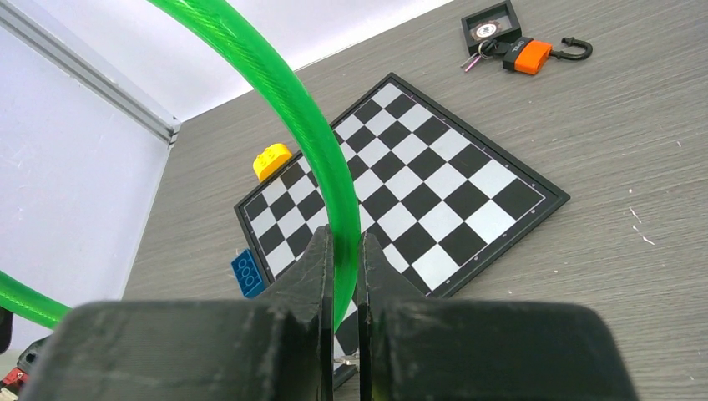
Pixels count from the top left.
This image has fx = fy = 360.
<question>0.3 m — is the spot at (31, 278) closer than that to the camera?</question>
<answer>No</answer>
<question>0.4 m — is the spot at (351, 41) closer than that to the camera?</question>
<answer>No</answer>
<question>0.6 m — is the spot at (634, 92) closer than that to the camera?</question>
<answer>Yes</answer>
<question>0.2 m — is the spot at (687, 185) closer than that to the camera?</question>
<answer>No</answer>
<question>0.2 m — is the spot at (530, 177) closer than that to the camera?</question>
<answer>No</answer>
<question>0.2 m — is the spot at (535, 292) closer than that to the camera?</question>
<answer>No</answer>
